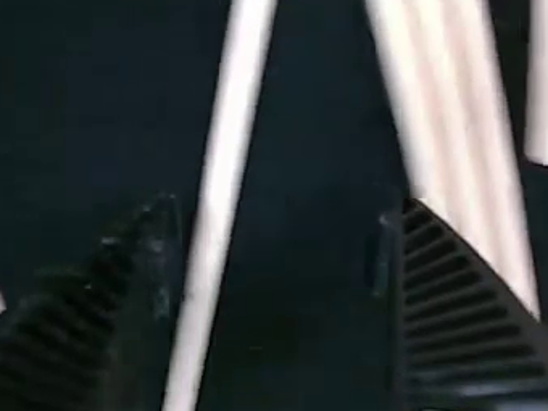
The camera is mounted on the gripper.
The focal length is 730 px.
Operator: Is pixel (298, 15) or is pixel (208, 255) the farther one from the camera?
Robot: pixel (208, 255)
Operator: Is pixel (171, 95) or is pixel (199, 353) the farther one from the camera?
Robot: pixel (199, 353)
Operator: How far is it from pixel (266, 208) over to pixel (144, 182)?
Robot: 0.023 m
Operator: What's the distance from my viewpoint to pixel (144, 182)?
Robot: 0.135 m
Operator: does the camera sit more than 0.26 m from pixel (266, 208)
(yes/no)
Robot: no
